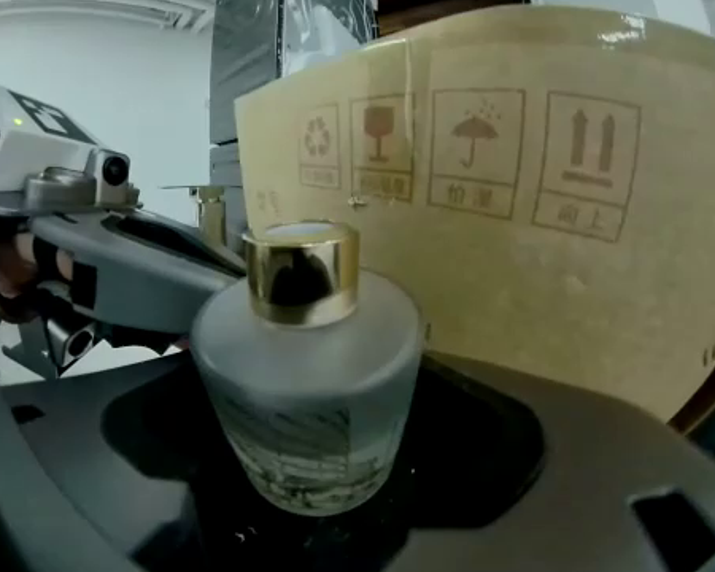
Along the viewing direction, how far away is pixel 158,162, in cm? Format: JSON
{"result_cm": 151.4}
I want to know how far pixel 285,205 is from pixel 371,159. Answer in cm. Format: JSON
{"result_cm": 12.3}
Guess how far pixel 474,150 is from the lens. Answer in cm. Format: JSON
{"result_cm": 11.6}
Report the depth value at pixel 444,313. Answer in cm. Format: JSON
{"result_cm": 18.1}
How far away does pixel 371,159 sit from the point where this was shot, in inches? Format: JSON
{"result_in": 6.1}
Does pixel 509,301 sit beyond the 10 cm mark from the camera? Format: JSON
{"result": true}
